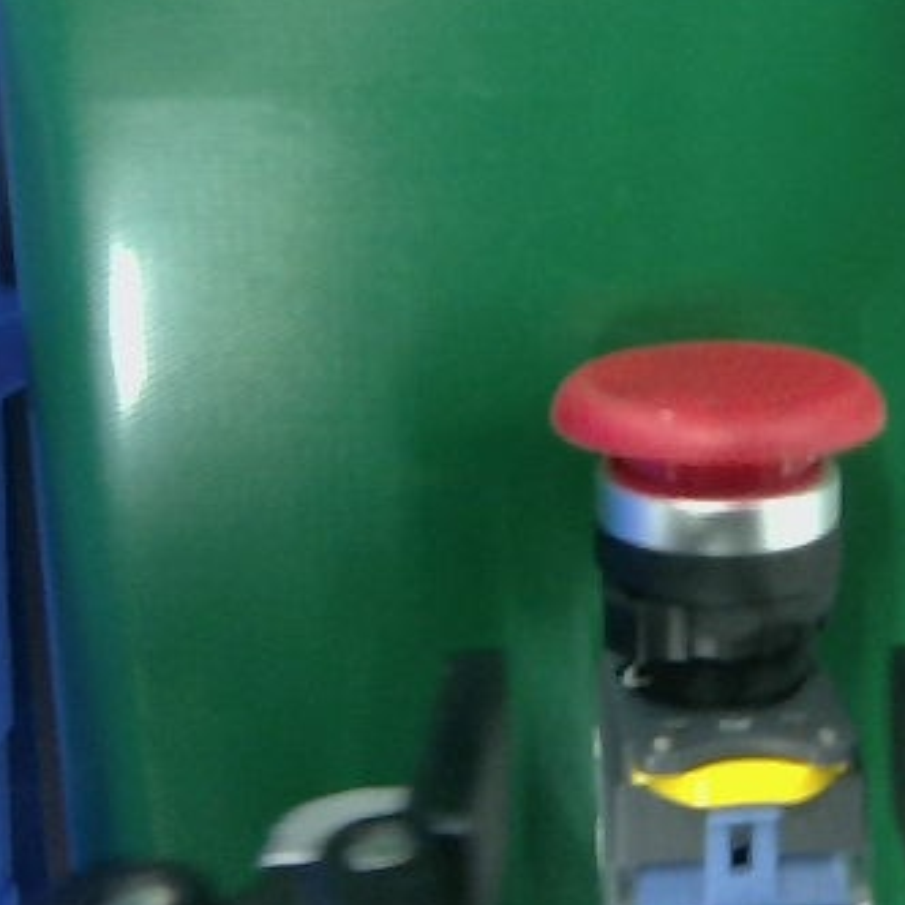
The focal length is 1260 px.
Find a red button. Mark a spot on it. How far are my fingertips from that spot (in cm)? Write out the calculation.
Where the fingertips would meet: pixel (694, 725), depth ≈ 16.0 cm
Red button: pixel (712, 404), depth ≈ 14.0 cm
Forward = object depth - fingertip depth = 14.0 - 16.0 = -2.0 cm
Right of the fingertips ≈ 0.0 cm
Down from the fingertips ≈ -4.3 cm
Distance = √(forward² + right² + down²) = √((-2.0)² + 0.0² + (-4.3)²) = 4.7 cm
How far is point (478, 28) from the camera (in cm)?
15.8
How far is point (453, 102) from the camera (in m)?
0.16
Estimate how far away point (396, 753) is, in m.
0.17
